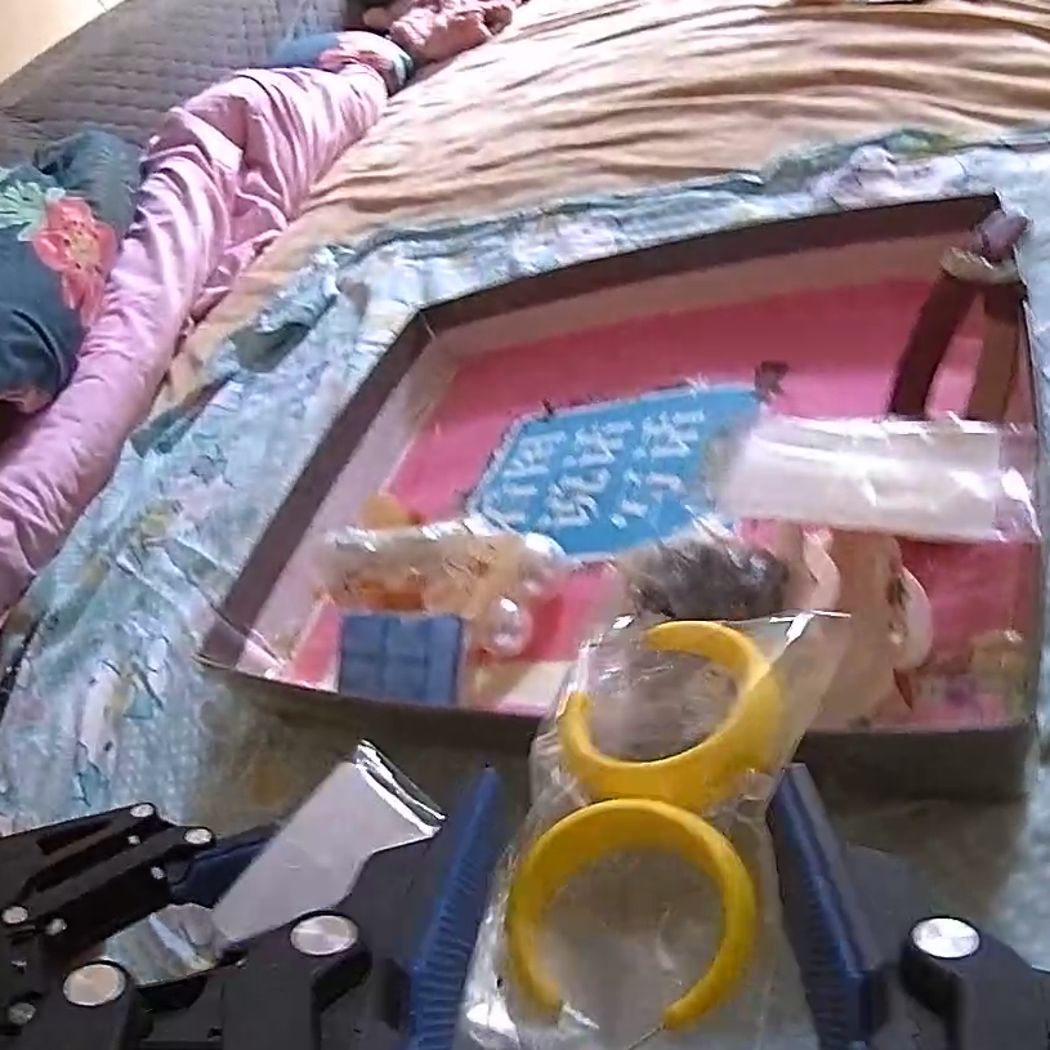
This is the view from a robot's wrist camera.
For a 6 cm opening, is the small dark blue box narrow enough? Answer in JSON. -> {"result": true}
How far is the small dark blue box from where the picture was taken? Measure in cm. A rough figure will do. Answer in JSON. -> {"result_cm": 24}
